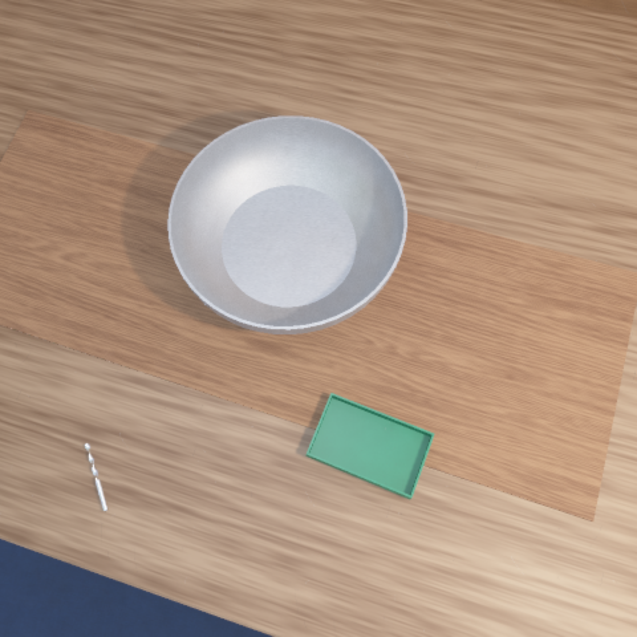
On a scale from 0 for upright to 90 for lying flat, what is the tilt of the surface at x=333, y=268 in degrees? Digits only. 90
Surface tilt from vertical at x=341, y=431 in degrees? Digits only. 90
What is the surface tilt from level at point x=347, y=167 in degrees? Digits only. 48
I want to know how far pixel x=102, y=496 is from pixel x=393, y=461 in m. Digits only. 0.240
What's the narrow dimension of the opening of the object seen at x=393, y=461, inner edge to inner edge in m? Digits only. 0.052
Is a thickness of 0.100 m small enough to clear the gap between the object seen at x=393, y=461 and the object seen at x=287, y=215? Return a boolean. false
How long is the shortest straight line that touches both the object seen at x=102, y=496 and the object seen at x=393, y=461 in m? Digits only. 0.168
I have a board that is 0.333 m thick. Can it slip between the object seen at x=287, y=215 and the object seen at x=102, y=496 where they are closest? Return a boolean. false
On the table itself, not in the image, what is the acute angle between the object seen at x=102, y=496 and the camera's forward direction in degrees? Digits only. 22
